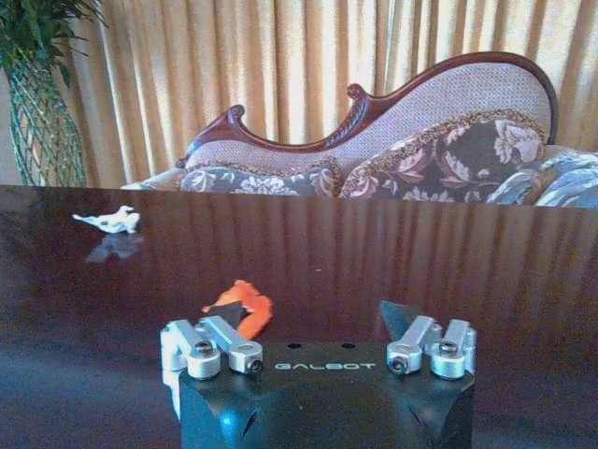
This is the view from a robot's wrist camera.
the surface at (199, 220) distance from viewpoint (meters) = 0.469
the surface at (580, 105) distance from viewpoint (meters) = 1.873
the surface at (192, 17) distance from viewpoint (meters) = 2.116
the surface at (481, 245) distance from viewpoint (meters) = 0.375
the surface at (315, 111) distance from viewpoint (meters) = 2.164
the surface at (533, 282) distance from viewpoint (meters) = 0.307
